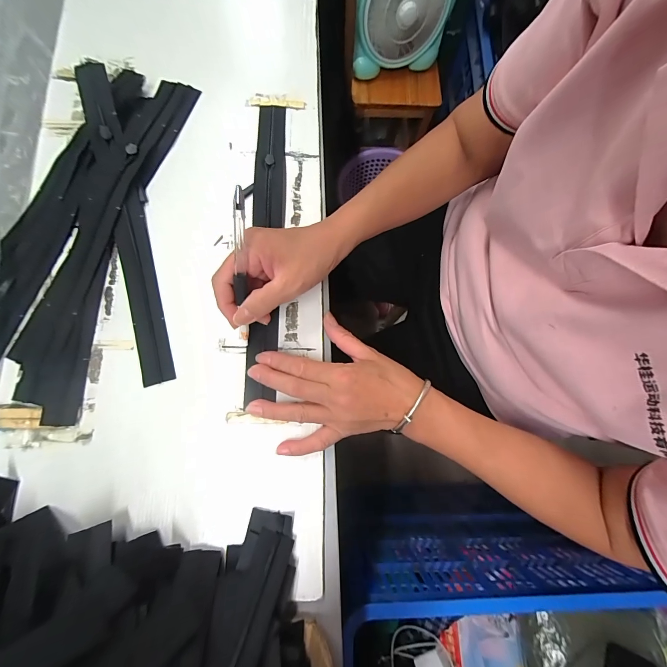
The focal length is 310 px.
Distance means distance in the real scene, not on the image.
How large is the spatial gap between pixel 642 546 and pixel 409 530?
49.6 centimetres

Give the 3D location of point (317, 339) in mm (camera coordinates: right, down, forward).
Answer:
(-17, 6, 323)

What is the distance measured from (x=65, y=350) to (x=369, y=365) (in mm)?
293

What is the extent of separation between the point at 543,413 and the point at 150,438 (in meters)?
0.389

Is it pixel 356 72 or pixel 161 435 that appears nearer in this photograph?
pixel 161 435

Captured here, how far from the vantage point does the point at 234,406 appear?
0.303 meters

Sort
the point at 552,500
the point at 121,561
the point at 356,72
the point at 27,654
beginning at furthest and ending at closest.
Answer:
the point at 356,72
the point at 552,500
the point at 121,561
the point at 27,654

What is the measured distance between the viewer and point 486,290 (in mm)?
320

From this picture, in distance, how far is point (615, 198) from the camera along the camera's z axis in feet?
0.627

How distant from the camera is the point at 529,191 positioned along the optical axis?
247 mm

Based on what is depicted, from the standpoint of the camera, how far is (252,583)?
255 mm

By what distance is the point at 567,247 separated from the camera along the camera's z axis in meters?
0.227

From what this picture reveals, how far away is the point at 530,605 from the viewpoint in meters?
0.404

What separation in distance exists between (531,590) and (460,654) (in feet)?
0.748

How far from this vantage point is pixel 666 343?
0.180m

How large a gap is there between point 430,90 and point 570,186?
751mm

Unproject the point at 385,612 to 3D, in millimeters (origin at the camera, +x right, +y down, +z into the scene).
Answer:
(67, 358, 401)

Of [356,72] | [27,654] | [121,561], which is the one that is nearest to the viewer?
[27,654]

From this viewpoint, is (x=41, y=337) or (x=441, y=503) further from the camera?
(x=441, y=503)

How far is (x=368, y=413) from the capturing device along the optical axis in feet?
0.947

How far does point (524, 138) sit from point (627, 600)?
58.2cm

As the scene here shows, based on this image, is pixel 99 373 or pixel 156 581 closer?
pixel 156 581

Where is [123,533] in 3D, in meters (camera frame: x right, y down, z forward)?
(-0.185, 0.177, 0.276)
